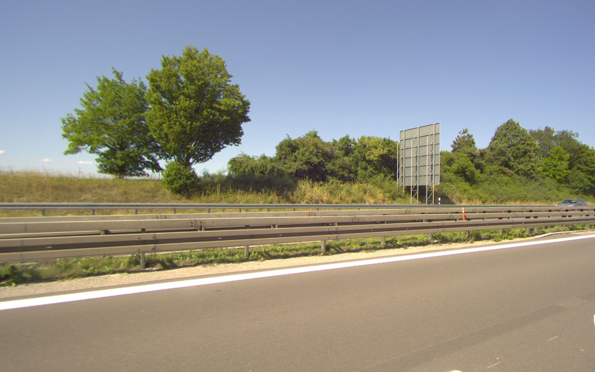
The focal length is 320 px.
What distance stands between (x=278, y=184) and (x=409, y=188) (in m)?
14.8

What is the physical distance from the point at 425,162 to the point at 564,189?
43318 mm

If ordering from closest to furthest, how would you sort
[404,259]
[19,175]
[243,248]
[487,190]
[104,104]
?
[404,259] → [243,248] → [19,175] → [104,104] → [487,190]

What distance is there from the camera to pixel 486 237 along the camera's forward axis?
10.9 m

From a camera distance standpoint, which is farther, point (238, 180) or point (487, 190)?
point (487, 190)

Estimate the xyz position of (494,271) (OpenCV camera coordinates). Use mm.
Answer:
(3822, 1585, 6067)

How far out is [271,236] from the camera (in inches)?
267

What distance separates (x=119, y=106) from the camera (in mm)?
28726

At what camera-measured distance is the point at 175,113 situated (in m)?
22.0

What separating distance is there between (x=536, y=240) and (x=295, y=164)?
2094 centimetres

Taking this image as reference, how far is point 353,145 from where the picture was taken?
1563 inches

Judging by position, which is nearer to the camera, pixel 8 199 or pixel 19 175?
pixel 8 199

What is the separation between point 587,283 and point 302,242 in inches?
232

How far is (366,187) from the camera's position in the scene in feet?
102

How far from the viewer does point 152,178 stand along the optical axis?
2569 cm

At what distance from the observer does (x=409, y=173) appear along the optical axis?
32939mm

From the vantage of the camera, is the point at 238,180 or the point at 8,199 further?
the point at 238,180

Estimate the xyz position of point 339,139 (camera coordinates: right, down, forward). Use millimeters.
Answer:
(4940, -5134, 36577)

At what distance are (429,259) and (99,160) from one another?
956 inches

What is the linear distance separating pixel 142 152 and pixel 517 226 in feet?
80.7

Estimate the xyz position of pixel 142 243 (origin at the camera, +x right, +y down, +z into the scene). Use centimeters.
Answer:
(-273, 98, 561)

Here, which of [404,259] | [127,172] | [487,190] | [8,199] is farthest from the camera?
[487,190]

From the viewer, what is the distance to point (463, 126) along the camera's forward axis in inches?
1928
